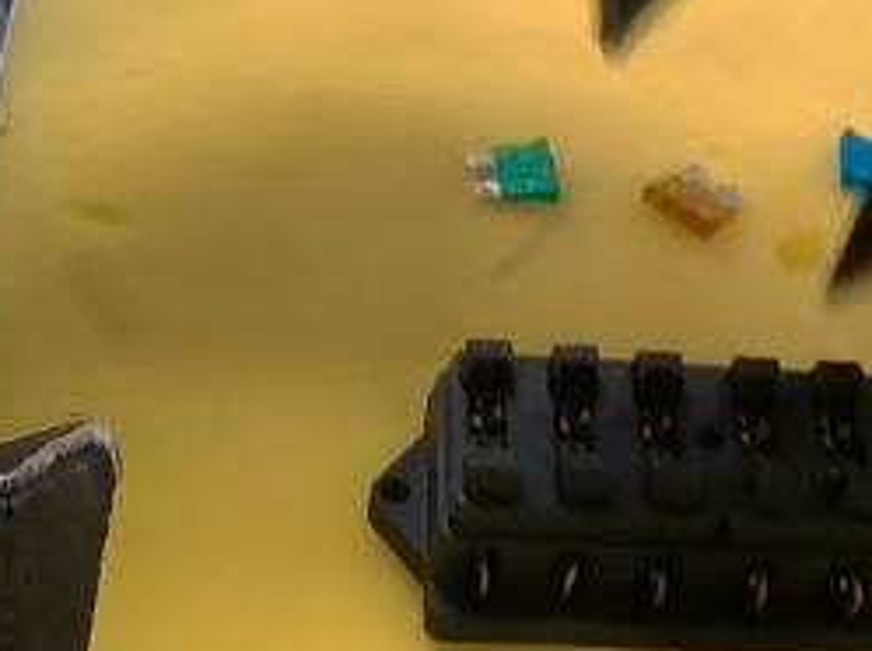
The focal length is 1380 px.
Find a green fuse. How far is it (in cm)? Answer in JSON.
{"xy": [513, 169], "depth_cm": 32.0}
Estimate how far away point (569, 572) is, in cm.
22.7
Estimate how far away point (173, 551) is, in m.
0.25
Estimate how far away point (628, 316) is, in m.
0.29
